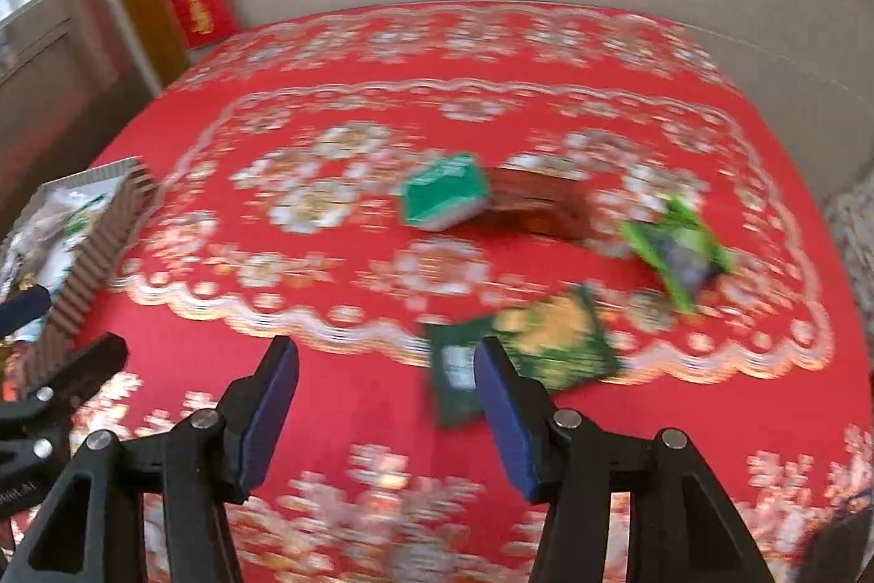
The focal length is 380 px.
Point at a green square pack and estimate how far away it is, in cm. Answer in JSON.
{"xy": [442, 194], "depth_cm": 21.4}
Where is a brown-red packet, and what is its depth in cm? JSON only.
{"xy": [539, 197], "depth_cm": 20.3}
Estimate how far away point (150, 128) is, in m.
0.424
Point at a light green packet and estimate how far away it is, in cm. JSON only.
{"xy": [676, 246], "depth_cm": 15.7}
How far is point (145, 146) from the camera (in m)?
0.390
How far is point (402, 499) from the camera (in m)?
0.137
